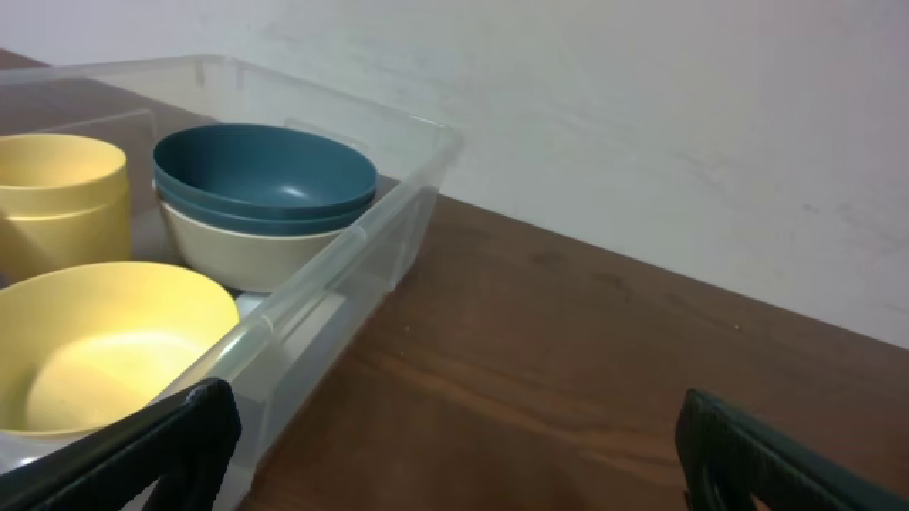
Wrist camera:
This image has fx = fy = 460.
(1) Alignment to the container near x=128, y=101, two components please: lateral and vertical. I need it in inches. Reply in plain English.
Solution: It needs 10.2 inches to the left and 1.2 inches up.
(2) Lateral shift needed to align the end effector with the yellow cup near x=87, y=236? I need it in inches. Reply in plain English.
Solution: About 8.3 inches to the left.
(3) Is the white bowl near x=250, y=261 positioned to the left or right of the gripper in this frame? Reply in plain English.
Solution: left
(4) From fingertips to the yellow bowl near x=108, y=324, what's the distance? I need it in inches. Reply in plain English.
Solution: About 10.1 inches.
(5) Tell me the distance between the camera and the yellow cup near x=87, y=236. I need it in inches. Reply in plain English.
Solution: Depth: 10.4 inches.
